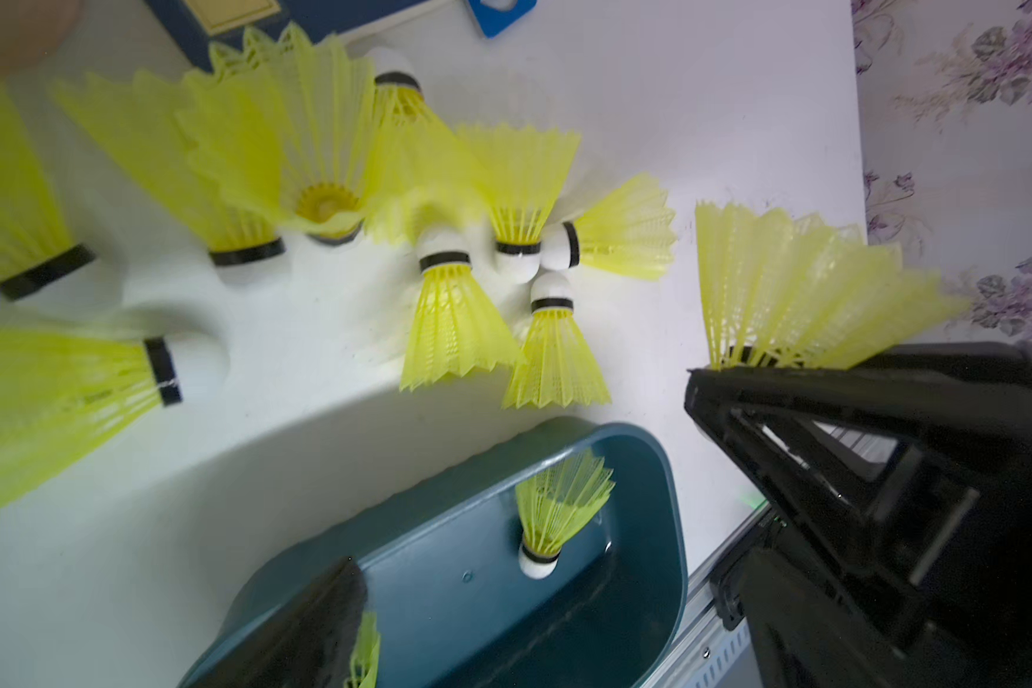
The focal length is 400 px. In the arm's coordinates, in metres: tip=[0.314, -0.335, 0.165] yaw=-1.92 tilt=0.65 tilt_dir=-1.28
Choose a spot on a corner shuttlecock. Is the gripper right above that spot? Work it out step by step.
Corner shuttlecock: pixel (814, 300)
Going straight down, the gripper lands at: (419, 419)
Error right in the picture ~ 0.092 m
Error up in the picture ~ 0.061 m
Picture right, in the arm's axes = (cos(yaw), sin(yaw)) = (cos(-1.92), sin(-1.92)) = (-0.342, -0.940)
Picture up, in the arm's axes = (-sin(yaw), cos(yaw)) = (0.940, -0.342)
Move = error right * picture right + error up * picture up = 0.092 * (-0.342, -0.940) + 0.061 * (0.940, -0.342) = (0.026, -0.107) m
Target = tip + move = (0.314, -0.335) + (0.026, -0.107) = (0.340, -0.442) m
Distance to move = sqrt(0.026**2 + (-0.107)**2) = 0.110 m
Lined up (within 0.02 m)? 0.110 >= 0.02, so no
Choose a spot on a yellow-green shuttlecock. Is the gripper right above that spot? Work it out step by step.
Yellow-green shuttlecock: pixel (562, 496)
Going straight down, the gripper lands at: (419, 419)
Error right in the picture ~ 0.067 m
Error up in the picture ~ -0.040 m
Picture right, in the arm's axes = (cos(yaw), sin(yaw)) = (cos(-1.92), sin(-1.92)) = (-0.342, -0.940)
Picture up, in the arm's axes = (-sin(yaw), cos(yaw)) = (0.940, -0.342)
Move = error right * picture right + error up * picture up = 0.067 * (-0.342, -0.940) + (-0.040) * (0.940, -0.342) = (-0.061, -0.049) m
Target = tip + move = (0.314, -0.335) + (-0.061, -0.049) = (0.253, -0.384) m
Distance to move = sqrt((-0.061)**2 + (-0.049)**2) = 0.078 m
Lined up (within 0.02 m)? 0.078 >= 0.02, so no
